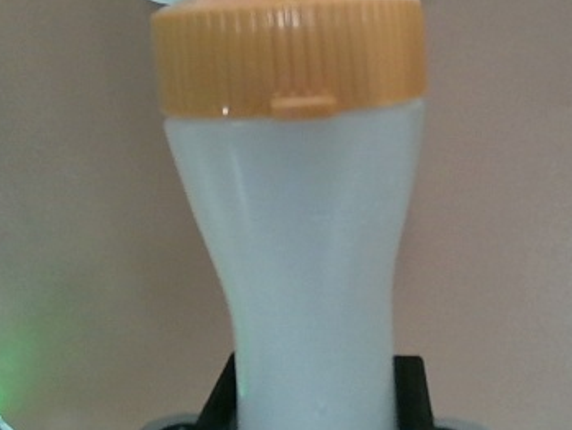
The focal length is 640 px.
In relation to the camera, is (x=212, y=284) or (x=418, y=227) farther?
(x=212, y=284)

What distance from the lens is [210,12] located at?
4.04 inches

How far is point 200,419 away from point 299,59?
3.00 inches

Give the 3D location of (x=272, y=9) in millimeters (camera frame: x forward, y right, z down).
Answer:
(100, -2, -33)

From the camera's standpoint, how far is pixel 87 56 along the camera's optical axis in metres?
0.327

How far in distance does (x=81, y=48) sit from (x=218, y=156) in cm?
24.6

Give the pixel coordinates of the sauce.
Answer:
(294, 256)

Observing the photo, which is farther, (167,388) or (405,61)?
(167,388)

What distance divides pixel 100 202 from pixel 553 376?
11.55 inches

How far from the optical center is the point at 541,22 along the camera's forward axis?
10.39 inches

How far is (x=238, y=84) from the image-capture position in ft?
0.337

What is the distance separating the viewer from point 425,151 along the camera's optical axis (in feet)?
1.035

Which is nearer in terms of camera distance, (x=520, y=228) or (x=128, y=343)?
(x=520, y=228)

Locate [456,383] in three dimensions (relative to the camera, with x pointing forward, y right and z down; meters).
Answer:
(0.408, 0.110, 0.108)

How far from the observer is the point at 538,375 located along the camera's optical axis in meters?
0.389

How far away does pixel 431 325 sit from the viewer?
0.383 m

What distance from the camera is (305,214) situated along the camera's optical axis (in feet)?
0.361

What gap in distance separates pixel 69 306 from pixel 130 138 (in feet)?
0.480
